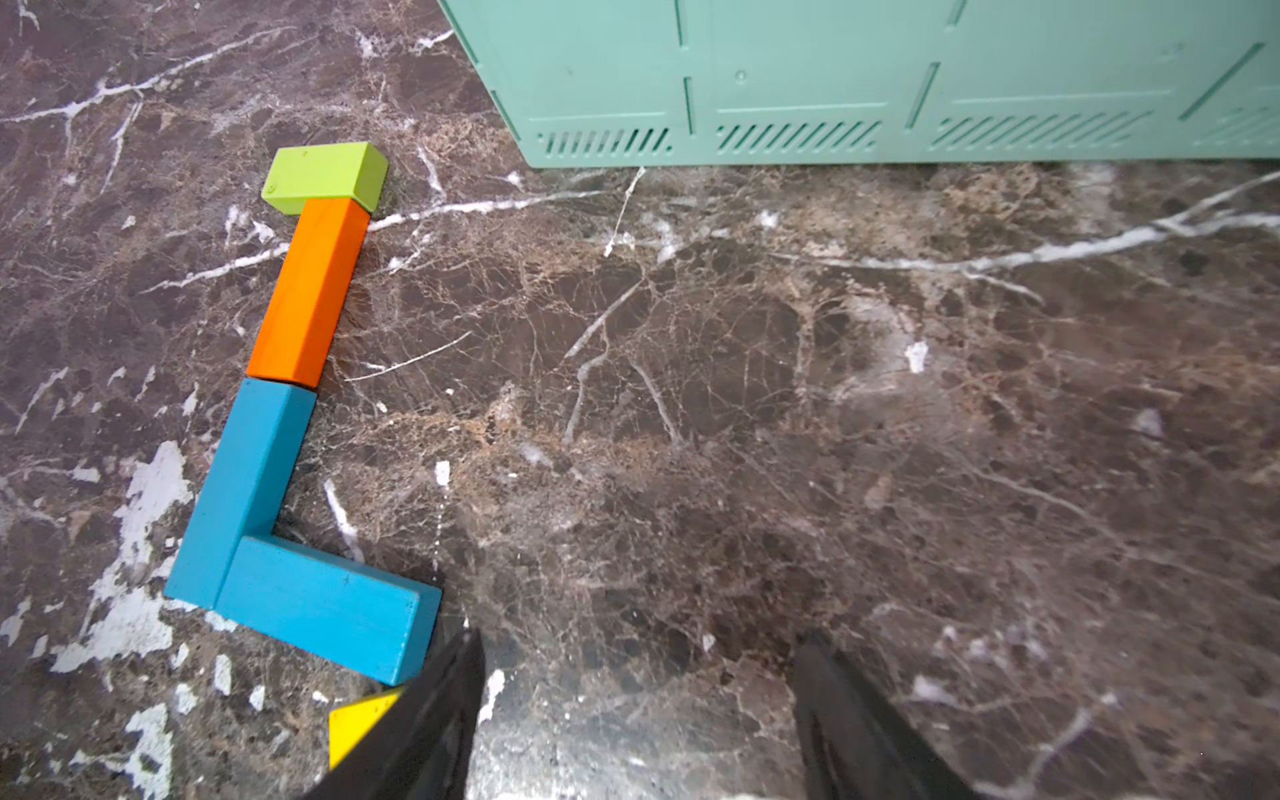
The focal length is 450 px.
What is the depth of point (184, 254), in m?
0.26
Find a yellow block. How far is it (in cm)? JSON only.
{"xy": [353, 718], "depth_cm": 15.5}
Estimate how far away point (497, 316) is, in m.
0.20
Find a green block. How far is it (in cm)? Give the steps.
Location: (317, 171)
Opposite edges: (266, 179), (384, 177)
Size in the image = sqrt((384 - 266)^2 + (179 - 177)^2) = 118 px
Physical size ≈ 6.4 cm
Distance = focal length * physical size / size in the image = 450 * 6.4 / 118 = 24.4 cm
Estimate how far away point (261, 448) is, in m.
0.19
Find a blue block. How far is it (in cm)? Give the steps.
Location: (237, 507)
Opposite edges: (205, 481), (278, 508)
Size in the image = sqrt((278 - 205)^2 + (508 - 481)^2) = 78 px
Physical size ≈ 3.3 cm
Distance = focal length * physical size / size in the image = 450 * 3.3 / 78 = 19.0 cm
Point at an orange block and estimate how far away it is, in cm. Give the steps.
Location: (295, 337)
Opposite edges: (281, 381), (338, 198)
Size in the image = sqrt((338 - 281)^2 + (381 - 198)^2) = 192 px
Physical size ≈ 8.9 cm
Distance = focal length * physical size / size in the image = 450 * 8.9 / 192 = 20.9 cm
